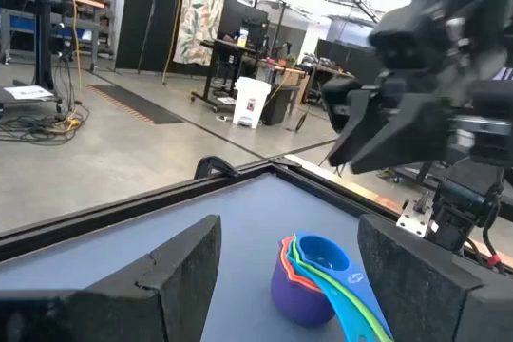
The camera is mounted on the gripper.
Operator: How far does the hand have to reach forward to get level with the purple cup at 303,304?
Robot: Roughly 144 mm ahead of the tips.
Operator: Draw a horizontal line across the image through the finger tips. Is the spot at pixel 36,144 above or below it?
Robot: In the image, the spot at pixel 36,144 is above the finger tips.
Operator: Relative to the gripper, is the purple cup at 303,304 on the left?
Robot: no
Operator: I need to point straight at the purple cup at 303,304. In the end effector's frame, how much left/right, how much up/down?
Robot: The gripper should go 29 mm right and 169 mm down.
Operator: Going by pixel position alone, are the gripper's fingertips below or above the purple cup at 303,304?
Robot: In the picture, the gripper's fingertips are above the purple cup at 303,304.
